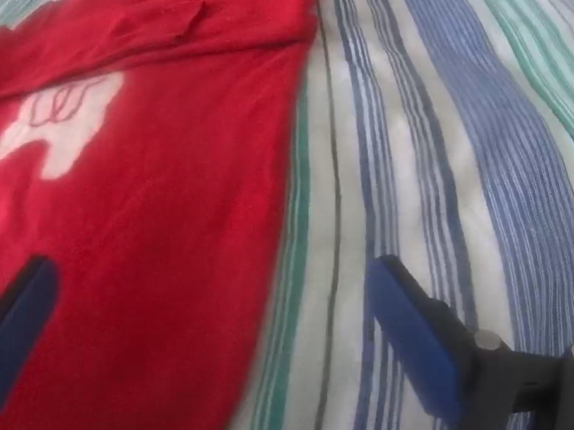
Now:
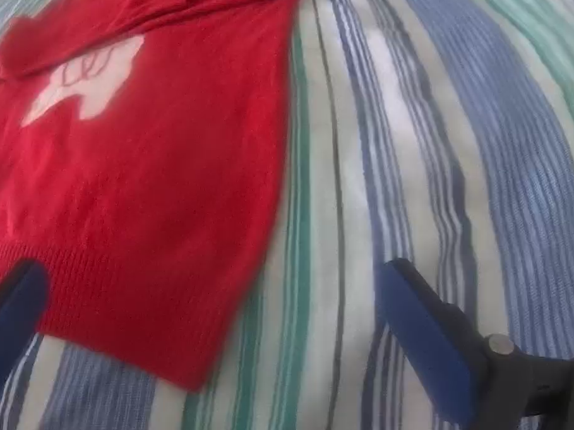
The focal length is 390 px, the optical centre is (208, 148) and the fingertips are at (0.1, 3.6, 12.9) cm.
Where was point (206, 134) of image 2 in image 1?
[182, 233]
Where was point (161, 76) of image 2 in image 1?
[136, 137]
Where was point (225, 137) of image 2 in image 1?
[206, 239]
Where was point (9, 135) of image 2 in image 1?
out of view
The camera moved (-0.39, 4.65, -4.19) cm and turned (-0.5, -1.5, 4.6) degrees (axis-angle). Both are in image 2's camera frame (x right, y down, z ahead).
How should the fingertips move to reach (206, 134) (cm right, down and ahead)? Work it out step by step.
Match in image 1: (182, 233)
Lens distortion: small
Without the rotation = (182, 233) rotated by (0.5, 1.5, -4.6) degrees = (199, 231)
Disparity in y = 231 - 134 = 97 px
Pixels from centre = 231 - 148 = 83 px
Depth = (focal length × move down - pixels from centre × move ahead) / disparity = (390 × 4.65 - 83 × (-4.19)) / 97 = (1813.5 - (-347.77)) / 97 = 2161.27 / 97 = 22.3 cm
Right of the camera = (x - centre x) × depth / focal length = (206 - 208) × 22.3 / 390 = -0.1 cm
Down from the camera = (y - centre y) × depth / focal length = (134 - 148) × 22.3 / 390 = -0.8 cm
Offset = (right, down, depth) - fingertips = (-0.1, -0.8, 22.3) - (0.1, 3.6, 12.9) = (-0.2, -4.4, 9.4) cm
Between the fingers? no
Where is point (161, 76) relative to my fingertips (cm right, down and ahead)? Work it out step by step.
Match in image 1: (136, 137)
Lens distortion: small
Without the rotation = (136, 137) rotated by (0.5, 1.5, -4.6) degrees = (146, 139)
Disparity in y = 139 - 76 = 63 px
Pixels from centre = 139 - 148 = -9 px
Depth = (focal length × move down - pixels from centre × move ahead) / disparity = (390 × 4.65 - (-9) × (-4.19)) / 63 = (1813.5 - 37.71) / 63 = 1775.79 / 63 = 28.2 cm
Right of the camera = (x - centre x) × depth / focal length = (161 - 208) × 28.2 / 390 = -3.4 cm
Down from the camera = (y - centre y) × depth / focal length = (76 - 148) × 28.2 / 390 = -5.2 cm
Offset = (right, down, depth) - fingertips = (-3.4, -5.2, 28.2) - (0.1, 3.6, 12.9) = (-3.5, -8.8, 15.3) cm
Between the fingers? no
